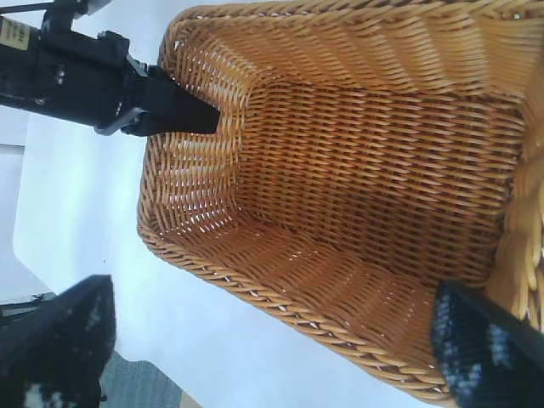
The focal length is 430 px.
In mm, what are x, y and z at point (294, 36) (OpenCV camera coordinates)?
(13, -102, 282)

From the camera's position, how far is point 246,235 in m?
0.36

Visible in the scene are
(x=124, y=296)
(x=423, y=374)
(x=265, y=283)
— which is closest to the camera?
(x=423, y=374)

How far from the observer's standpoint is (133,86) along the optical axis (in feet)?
0.93

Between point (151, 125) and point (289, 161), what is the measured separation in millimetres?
113

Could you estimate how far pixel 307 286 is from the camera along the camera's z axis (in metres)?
0.28

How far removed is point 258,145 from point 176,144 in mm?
70

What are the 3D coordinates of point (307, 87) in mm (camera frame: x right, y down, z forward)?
(26, -86, 351)

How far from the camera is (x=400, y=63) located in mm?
270

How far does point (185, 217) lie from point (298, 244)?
0.334 ft

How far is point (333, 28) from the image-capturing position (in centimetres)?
25.8

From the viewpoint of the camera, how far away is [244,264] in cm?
30.9

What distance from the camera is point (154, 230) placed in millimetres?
343

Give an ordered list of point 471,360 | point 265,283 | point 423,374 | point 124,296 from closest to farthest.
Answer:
1. point 471,360
2. point 423,374
3. point 265,283
4. point 124,296

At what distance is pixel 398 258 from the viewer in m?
0.30

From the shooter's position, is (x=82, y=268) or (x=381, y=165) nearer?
(x=381, y=165)

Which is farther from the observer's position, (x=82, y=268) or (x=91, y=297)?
(x=82, y=268)

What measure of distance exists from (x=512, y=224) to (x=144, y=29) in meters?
0.43

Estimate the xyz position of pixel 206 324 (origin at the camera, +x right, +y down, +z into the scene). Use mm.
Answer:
(-66, 125, 420)

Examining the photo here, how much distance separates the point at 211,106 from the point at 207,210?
0.09 meters

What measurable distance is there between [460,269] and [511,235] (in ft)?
0.15

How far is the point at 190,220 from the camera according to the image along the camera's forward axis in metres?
0.37

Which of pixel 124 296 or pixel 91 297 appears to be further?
pixel 124 296
